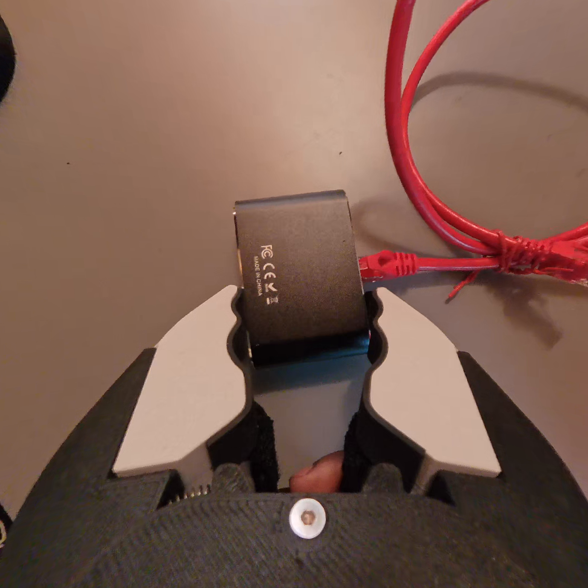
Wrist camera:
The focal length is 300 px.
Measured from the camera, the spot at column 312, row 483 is 12.4 cm away.
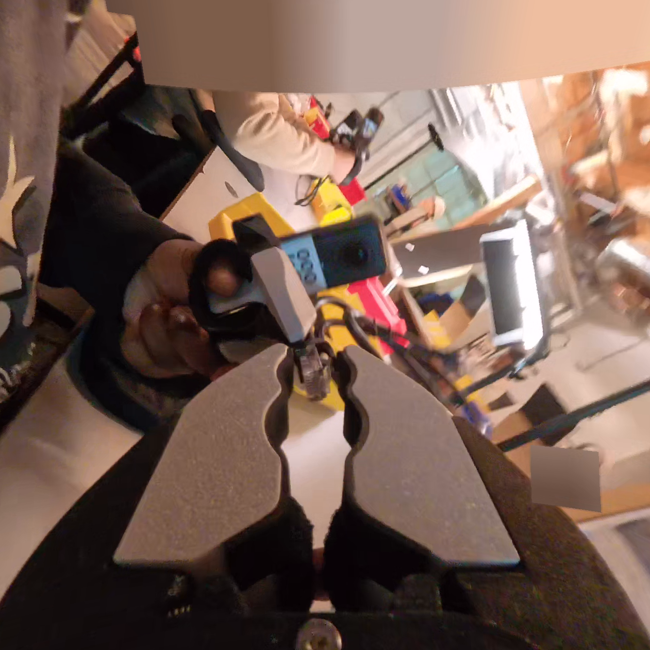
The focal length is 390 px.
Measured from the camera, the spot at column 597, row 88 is 386.1 cm away.
